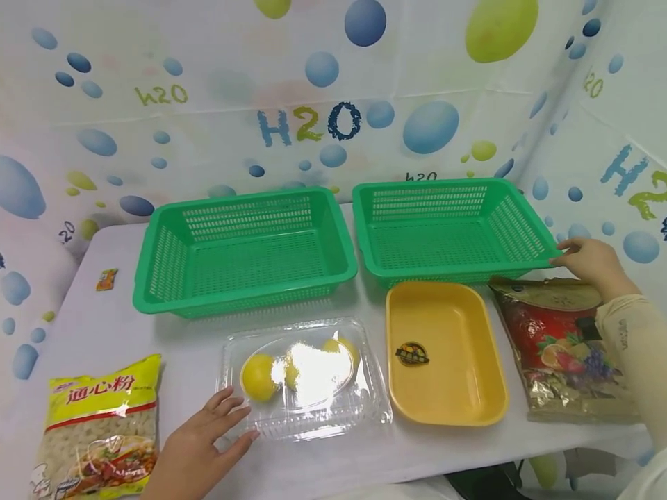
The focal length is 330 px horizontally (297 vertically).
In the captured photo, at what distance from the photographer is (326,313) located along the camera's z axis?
60.6cm

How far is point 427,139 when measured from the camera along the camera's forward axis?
2.340ft

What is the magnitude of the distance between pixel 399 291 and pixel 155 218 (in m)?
0.466

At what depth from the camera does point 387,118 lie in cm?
66.5

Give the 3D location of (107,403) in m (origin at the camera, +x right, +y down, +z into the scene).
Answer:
(-0.303, 0.228, 0.461)

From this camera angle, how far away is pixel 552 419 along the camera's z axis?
1.510 feet

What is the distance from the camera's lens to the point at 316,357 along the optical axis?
19.76 inches

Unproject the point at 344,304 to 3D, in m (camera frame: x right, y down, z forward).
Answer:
(0.021, 0.113, 0.620)

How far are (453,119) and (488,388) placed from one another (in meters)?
0.570

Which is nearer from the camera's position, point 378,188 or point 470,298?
point 470,298

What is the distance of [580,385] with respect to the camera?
47.8cm

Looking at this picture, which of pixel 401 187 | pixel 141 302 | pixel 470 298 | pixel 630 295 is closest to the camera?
pixel 630 295

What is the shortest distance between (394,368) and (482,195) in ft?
1.498

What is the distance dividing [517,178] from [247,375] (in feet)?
2.568

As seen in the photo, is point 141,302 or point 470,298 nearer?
point 141,302

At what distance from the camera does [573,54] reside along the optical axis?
58.7 centimetres

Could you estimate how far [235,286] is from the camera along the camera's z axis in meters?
0.636

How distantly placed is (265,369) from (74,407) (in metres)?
0.248

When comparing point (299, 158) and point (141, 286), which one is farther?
point (299, 158)

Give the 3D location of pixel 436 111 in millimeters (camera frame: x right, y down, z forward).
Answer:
(209, -313, 664)

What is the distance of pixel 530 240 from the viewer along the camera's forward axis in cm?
62.3

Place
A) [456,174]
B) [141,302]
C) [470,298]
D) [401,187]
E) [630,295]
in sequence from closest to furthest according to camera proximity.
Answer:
[630,295] → [141,302] → [470,298] → [401,187] → [456,174]

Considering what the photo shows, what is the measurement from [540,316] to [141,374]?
63.1cm
